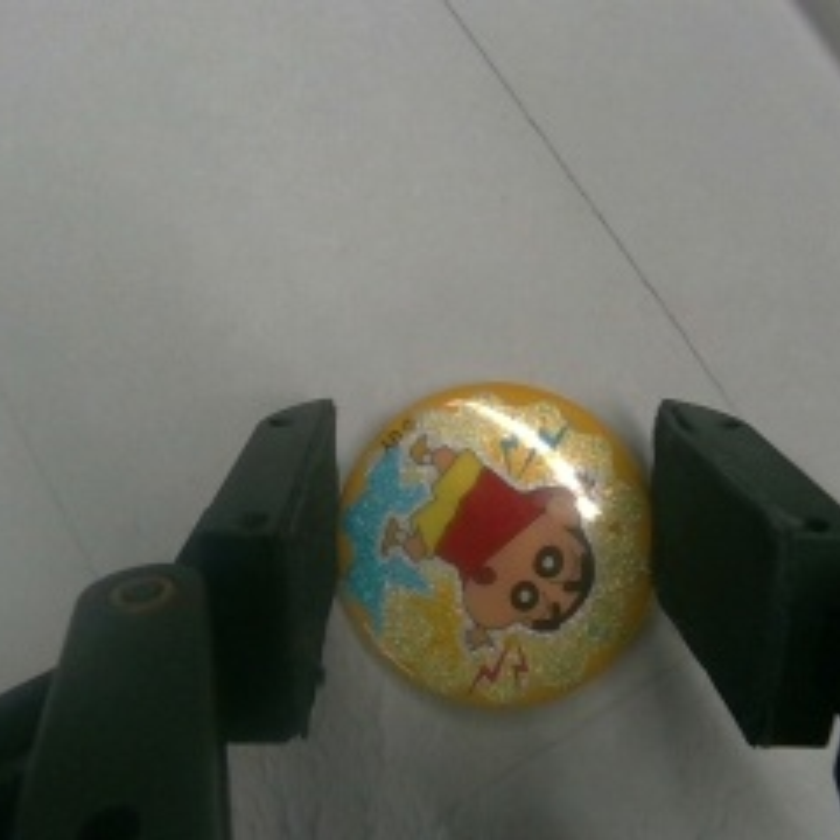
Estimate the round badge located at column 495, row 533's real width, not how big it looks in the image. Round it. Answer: 4 cm, roughly.
